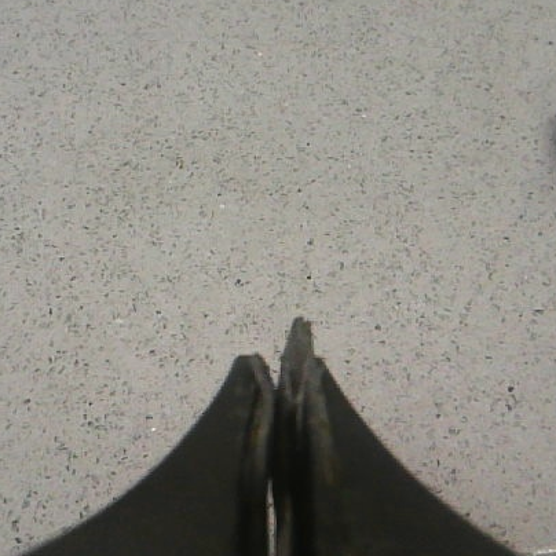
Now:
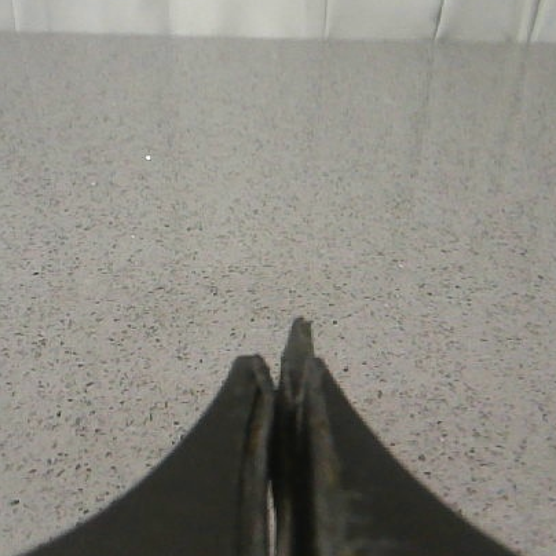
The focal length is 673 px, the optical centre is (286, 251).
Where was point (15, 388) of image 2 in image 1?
[5, 286]
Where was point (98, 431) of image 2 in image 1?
[88, 324]
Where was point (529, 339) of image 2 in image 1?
[484, 192]
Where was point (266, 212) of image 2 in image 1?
[225, 58]
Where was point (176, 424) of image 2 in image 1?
[158, 312]
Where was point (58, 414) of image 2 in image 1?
[49, 310]
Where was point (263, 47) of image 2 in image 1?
out of view
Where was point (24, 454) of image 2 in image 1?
[25, 352]
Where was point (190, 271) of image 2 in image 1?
[154, 141]
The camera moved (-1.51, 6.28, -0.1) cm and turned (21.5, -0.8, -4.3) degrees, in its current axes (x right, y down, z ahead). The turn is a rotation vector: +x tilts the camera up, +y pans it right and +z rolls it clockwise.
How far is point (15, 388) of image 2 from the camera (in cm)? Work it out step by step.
Match in image 1: (5, 286)
Lens distortion: small
With the camera's turn undone = (5, 286) rotated by (-21.5, 0.8, 4.3) degrees = (-21, 532)
Parallax in y = 532 - 388 = 144 px
Pixels from centre = 532 - 251 = 281 px
Depth = (focal length * move down - pixels from centre * move ahead) / parallax = (673 * 6.28 - 281 * (-0.1)) / 144 = (4226.44 - (-28.1)) / 144 = 4254.54 / 144 = 29.5 cm
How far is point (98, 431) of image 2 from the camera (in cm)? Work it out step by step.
Match in image 1: (88, 324)
Lens distortion: small
With the camera's turn undone = (88, 324) rotated by (-21.5, 0.8, 4.3) degrees = (60, 585)
Parallax in y = 585 - 431 = 154 px
Pixels from centre = 585 - 251 = 334 px
Depth = (focal length * move down - pixels from centre * move ahead) / parallax = (673 * 6.28 - 334 * (-0.1)) / 154 = (4226.44 - (-33.4)) / 154 = 4259.84 / 154 = 27.7 cm
